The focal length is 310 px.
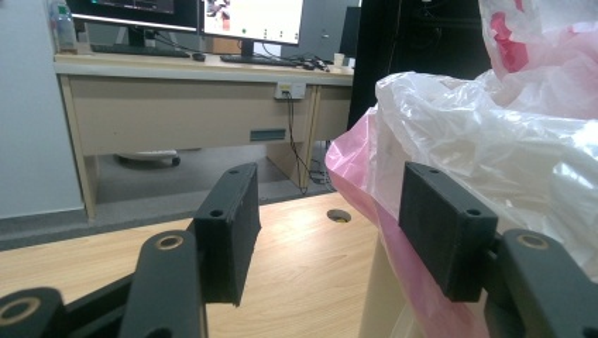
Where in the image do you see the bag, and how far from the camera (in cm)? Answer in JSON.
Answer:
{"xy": [487, 133], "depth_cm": 11.6}

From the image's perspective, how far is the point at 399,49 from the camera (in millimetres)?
1431

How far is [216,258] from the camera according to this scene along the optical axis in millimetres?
73

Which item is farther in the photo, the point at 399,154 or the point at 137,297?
the point at 399,154

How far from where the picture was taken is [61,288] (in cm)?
36.7

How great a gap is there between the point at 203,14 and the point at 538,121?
1.772 m

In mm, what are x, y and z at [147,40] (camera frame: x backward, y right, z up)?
(-1692, -842, 716)

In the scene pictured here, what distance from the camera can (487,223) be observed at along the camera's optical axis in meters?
0.070

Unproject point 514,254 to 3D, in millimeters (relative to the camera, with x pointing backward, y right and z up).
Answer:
(-62, 44, -18)

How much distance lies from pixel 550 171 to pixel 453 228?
5.1 cm

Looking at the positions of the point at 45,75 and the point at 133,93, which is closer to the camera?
the point at 45,75

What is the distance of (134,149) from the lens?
138.0cm

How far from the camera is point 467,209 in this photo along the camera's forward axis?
73 mm

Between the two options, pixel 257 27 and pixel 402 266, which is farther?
pixel 257 27

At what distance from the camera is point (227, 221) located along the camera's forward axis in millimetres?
71

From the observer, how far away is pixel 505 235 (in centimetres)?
6.8

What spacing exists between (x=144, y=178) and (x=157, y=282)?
1.929 metres

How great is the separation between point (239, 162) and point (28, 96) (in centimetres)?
120.7
